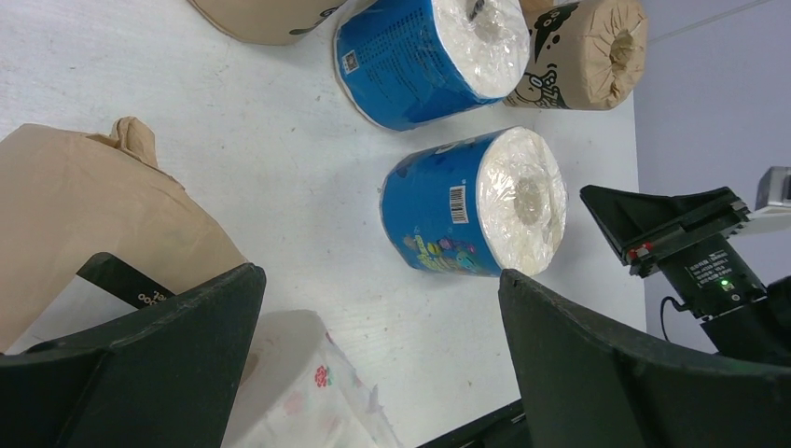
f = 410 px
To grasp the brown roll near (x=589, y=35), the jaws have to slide right.
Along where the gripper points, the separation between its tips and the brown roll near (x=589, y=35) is 0.26 m.
